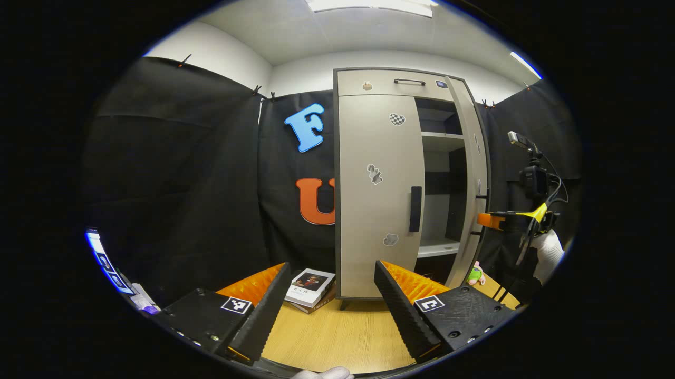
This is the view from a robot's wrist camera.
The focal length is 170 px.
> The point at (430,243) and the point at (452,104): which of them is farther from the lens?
It's the point at (430,243).
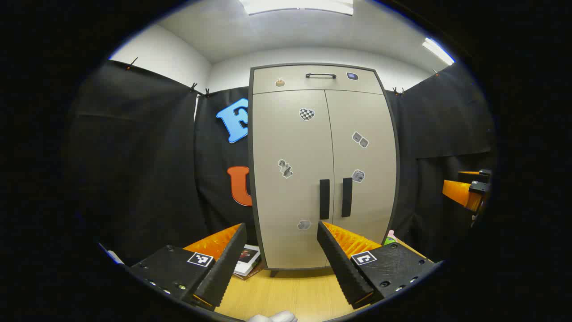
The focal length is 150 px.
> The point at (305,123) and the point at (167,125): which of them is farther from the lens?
It's the point at (167,125).
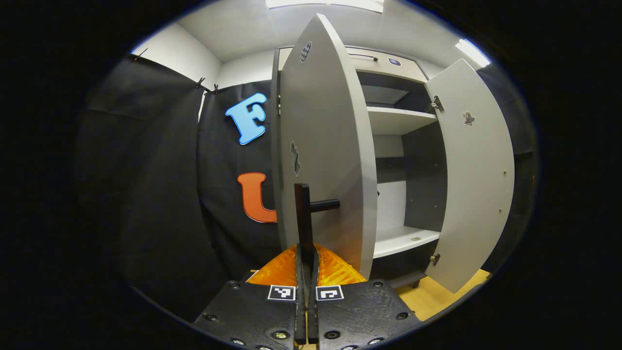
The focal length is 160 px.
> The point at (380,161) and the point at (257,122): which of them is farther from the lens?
It's the point at (257,122).
